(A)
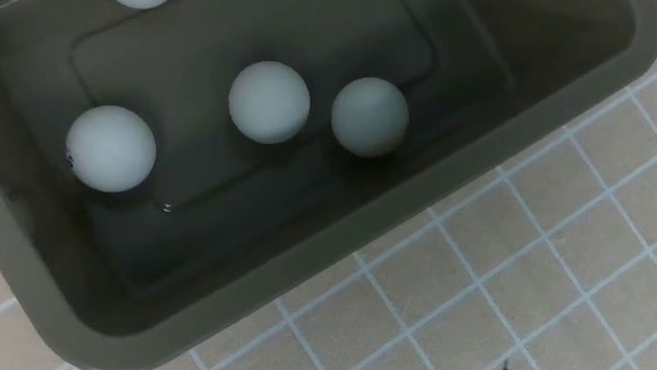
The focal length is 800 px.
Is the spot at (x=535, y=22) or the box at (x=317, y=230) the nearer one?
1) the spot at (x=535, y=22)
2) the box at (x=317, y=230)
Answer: 2
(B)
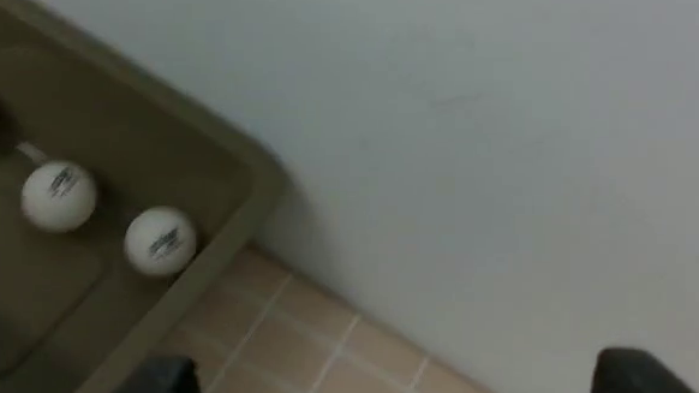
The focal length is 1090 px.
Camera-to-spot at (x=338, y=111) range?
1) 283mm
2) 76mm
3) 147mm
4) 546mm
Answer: 4
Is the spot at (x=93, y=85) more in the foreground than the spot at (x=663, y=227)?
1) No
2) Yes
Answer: 1
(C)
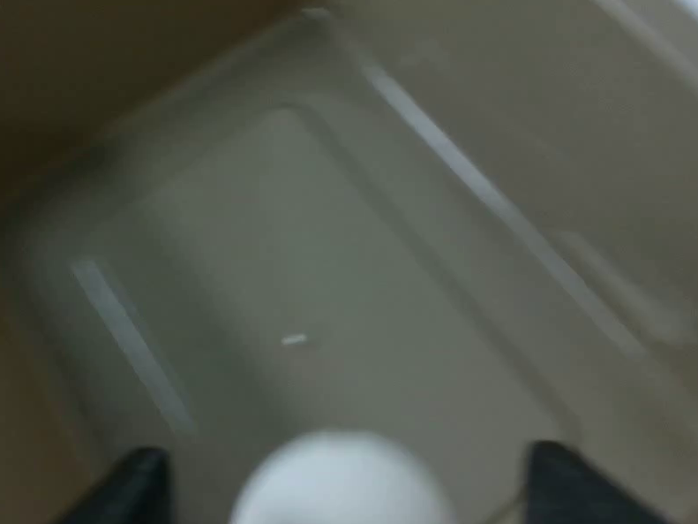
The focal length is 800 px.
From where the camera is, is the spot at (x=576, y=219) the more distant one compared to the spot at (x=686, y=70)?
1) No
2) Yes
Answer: 2
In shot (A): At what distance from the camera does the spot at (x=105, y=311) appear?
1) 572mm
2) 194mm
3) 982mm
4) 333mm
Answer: 4
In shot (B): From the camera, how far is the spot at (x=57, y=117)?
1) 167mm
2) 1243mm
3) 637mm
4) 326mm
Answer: 3
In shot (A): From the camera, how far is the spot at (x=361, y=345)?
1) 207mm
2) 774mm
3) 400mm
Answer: 3
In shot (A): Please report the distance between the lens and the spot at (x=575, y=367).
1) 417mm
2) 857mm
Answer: 1
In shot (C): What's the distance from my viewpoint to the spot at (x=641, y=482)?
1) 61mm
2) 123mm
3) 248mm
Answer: 3
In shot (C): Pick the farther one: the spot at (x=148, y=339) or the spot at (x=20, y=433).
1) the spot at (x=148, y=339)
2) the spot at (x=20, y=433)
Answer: 1
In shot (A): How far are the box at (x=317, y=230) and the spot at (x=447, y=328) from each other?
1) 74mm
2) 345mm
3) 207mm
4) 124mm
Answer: 4
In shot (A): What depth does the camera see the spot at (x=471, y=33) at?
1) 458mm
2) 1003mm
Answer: 1
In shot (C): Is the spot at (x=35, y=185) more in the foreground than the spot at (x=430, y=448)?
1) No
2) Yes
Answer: 1
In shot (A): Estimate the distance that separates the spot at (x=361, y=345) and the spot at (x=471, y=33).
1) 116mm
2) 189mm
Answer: 2
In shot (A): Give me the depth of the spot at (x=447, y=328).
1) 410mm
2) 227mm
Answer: 1
